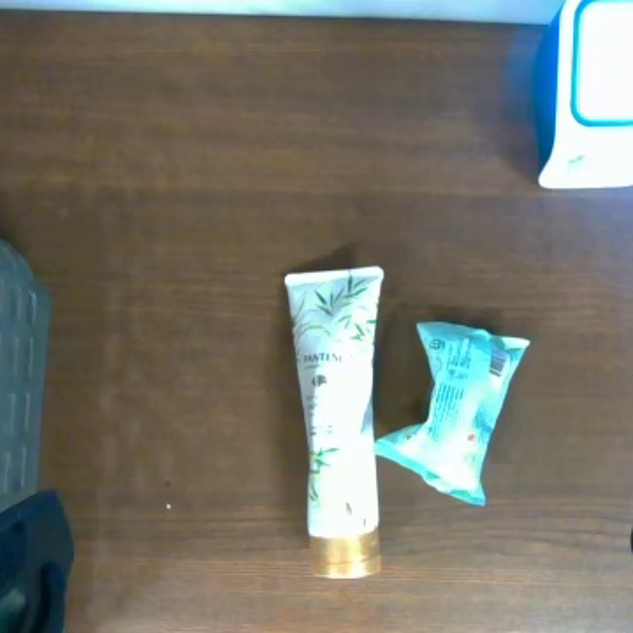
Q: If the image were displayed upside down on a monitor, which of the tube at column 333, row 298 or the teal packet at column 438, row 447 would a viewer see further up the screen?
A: the teal packet
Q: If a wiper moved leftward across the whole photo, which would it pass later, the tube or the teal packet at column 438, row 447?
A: the tube
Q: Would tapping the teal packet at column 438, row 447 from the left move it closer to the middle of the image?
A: no
